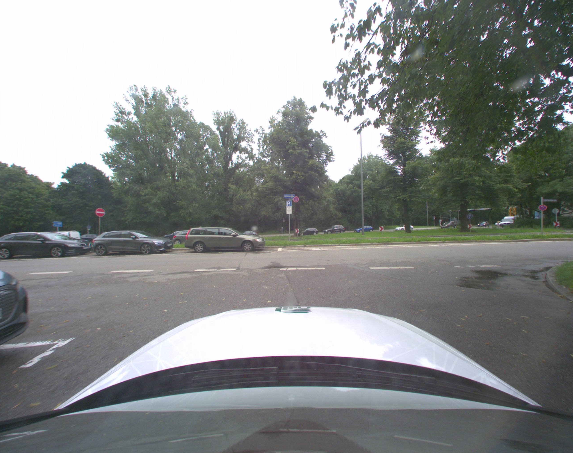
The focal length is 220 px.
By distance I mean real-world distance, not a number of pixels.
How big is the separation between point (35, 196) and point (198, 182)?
31.5 metres

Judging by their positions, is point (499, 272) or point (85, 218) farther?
point (85, 218)

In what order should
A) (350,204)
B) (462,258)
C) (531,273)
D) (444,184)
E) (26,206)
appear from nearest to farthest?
(531,273), (462,258), (444,184), (26,206), (350,204)

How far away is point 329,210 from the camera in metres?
50.2

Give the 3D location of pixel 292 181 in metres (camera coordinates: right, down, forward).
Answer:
(0.70, -4.99, 24.29)

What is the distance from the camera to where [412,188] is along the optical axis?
26584 mm

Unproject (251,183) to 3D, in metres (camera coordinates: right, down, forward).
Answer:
(-9.57, -11.55, 58.48)

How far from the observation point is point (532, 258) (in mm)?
8750

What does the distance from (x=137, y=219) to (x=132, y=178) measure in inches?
322

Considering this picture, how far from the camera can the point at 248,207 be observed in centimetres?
4431

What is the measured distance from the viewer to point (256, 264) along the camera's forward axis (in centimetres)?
875

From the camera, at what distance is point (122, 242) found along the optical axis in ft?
41.3

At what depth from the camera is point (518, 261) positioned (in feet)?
26.5

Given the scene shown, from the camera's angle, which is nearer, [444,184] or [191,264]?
[191,264]

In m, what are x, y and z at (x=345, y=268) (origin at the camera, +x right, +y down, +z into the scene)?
(2.07, 1.47, 7.57)

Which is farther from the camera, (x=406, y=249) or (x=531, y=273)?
(x=406, y=249)

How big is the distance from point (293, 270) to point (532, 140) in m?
6.05

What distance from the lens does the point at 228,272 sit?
7352mm

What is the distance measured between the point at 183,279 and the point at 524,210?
51694mm

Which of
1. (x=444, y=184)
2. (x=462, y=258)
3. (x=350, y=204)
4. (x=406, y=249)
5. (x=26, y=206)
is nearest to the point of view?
(x=462, y=258)

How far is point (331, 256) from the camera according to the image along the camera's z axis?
1048 cm

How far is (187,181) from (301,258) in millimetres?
36983

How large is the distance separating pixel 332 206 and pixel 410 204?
22836 millimetres
